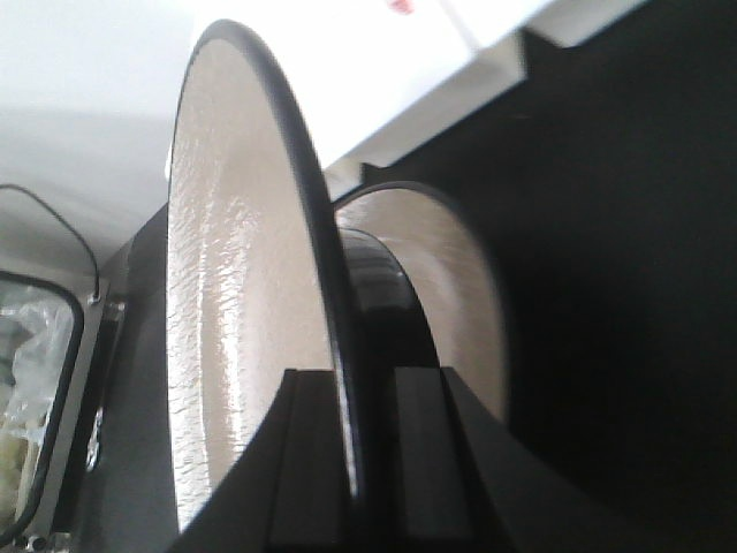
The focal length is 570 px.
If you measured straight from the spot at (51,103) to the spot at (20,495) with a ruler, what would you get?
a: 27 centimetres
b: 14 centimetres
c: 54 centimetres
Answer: c
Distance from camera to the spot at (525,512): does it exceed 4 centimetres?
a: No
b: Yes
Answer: b
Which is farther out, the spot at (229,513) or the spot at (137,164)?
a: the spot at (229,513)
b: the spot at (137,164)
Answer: b
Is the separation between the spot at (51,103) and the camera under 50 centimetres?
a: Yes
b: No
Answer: b
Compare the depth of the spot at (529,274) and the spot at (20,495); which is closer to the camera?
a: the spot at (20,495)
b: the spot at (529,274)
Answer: b
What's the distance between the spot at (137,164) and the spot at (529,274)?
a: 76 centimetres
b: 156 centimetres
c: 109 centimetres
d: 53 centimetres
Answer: a
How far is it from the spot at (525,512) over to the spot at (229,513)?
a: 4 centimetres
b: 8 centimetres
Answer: a
